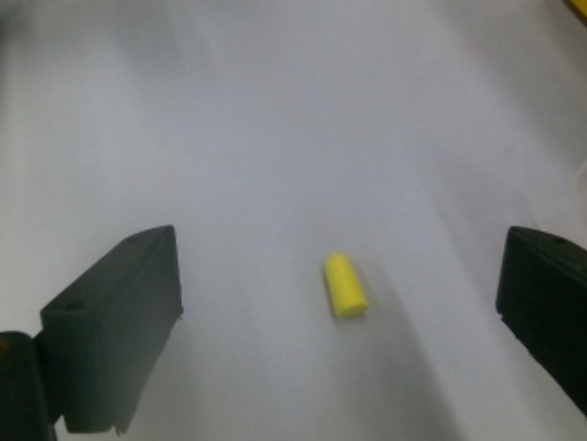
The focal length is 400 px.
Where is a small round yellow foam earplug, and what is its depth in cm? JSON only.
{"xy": [347, 296], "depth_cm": 14.8}
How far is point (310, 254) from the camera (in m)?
0.168
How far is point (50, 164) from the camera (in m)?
0.198
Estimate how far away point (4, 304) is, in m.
0.166
